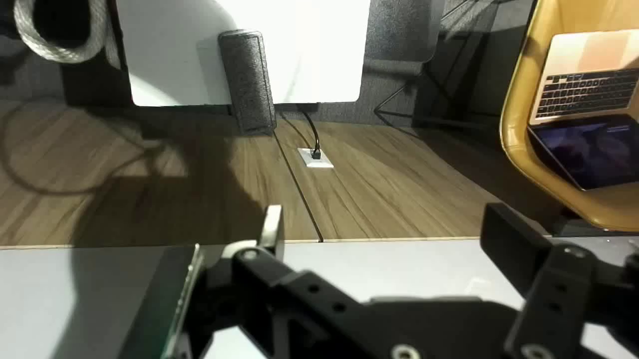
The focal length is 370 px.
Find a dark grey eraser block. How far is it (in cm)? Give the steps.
Position in the image: (240, 41)
Edges: (238, 29), (257, 133)
Apparent size = sqrt((257 - 238)**2 + (133 - 29)**2) = 106 px
True size ~ 12.8 cm
Distance = focal length * true size / apparent size = 370 * 12.8 / 106 = 44.7 cm
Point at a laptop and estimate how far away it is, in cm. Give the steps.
Position in the image: (582, 123)
Edges: (583, 33), (583, 189)
Apparent size = 189 - 33 = 156 px
True size ~ 31.1 cm
Distance = focal length * true size / apparent size = 370 * 31.1 / 156 = 73.8 cm
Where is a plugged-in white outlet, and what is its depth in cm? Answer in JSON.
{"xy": [313, 163], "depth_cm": 111.2}
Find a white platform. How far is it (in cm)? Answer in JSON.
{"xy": [313, 29], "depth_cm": 46.1}
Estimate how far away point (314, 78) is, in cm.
48.9
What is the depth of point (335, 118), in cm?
161.8
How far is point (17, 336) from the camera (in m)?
0.45
